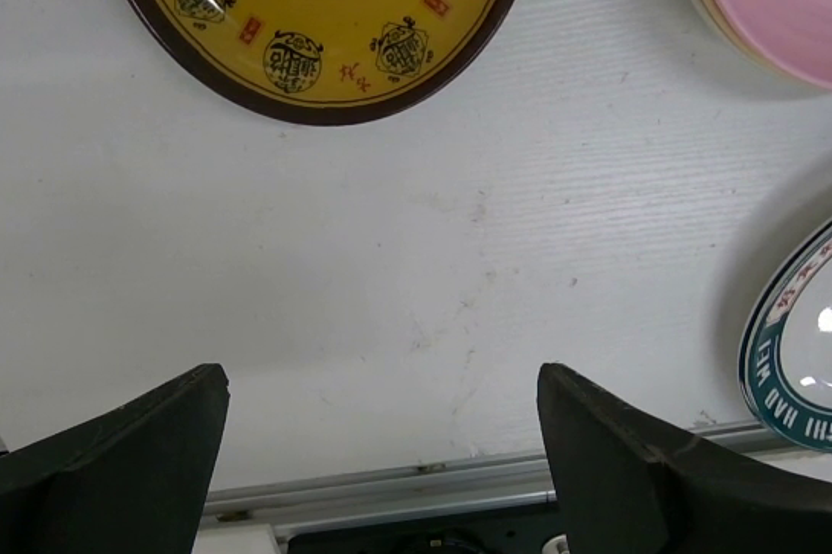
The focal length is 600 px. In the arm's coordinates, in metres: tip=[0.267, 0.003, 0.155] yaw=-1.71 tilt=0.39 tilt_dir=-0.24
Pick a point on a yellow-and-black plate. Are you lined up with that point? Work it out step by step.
Yellow-and-black plate: at (307, 28)
Spot straight below the gripper: (375, 195)
Offset right in the picture ≈ -0.025 m
Offset up in the picture ≈ 0.071 m
Picture right, in the arm's axes = (cos(yaw), sin(yaw)) = (cos(-1.71), sin(-1.71)) = (-0.139, -0.990)
Picture up, in the arm's axes = (-sin(yaw), cos(yaw)) = (0.990, -0.139)
Move = offset right · picture right + offset up · picture up = -0.025 · (-0.139, -0.990) + 0.071 · (0.990, -0.139) = (0.074, 0.015) m
New position = tip + move = (0.267, 0.003) + (0.074, 0.015) = (0.341, 0.018) m
Distance to move = √(0.074² + 0.015²) = 0.076 m
Lined up (within 0.02 m)? 0.076 ≥ 0.02, so no
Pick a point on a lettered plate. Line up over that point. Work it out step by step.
Lettered plate: at (812, 359)
Spot straight below the gripper: (375, 195)
Offset right in the picture ≈ 0.248 m
Offset up in the picture ≈ -0.104 m
Picture right, in the arm's axes = (cos(yaw), sin(yaw)) = (cos(-1.71), sin(-1.71)) = (-0.139, -0.990)
Picture up, in the arm's axes = (-sin(yaw), cos(yaw)) = (0.990, -0.139)
Move = offset right · picture right + offset up · picture up = 0.248 · (-0.139, -0.990) + (-0.104) · (0.990, -0.139) = (-0.137, -0.231) m
New position = tip + move = (0.267, 0.003) + (-0.137, -0.231) = (0.130, -0.228) m
Distance to move = √((-0.137)² + (-0.231)²) = 0.269 m
Lined up before the move (within 0.02 m)? 0.269 ≥ 0.02, so no
